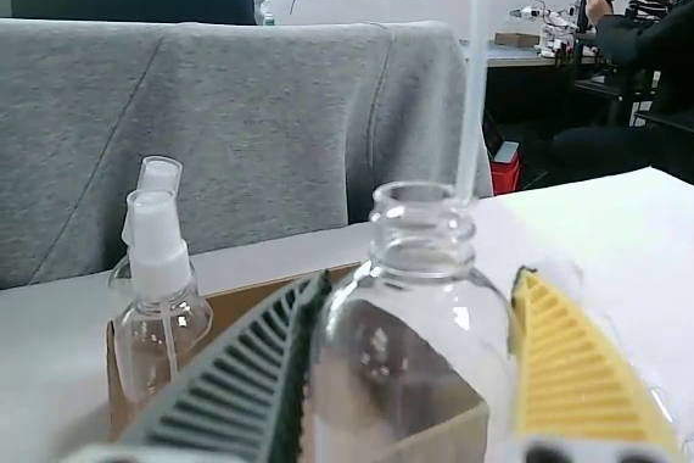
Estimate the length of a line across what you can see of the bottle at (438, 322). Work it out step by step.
True span ≈ 3.8 cm
Endpoints: (319, 322), (515, 322)
Span in the image = 515 − 319 = 196 px
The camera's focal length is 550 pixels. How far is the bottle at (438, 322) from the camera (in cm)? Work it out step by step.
Distance = focal length × true span / span in the image = 550 × 3.8 / 196 = 10.7 cm
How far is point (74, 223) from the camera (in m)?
0.437
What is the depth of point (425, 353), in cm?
9.9
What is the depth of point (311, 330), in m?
0.106
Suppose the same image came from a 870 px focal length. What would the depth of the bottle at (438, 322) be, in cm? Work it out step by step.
Distance = focal length × true span / span in the image = 870 × 3.8 / 196 = 16.9 cm
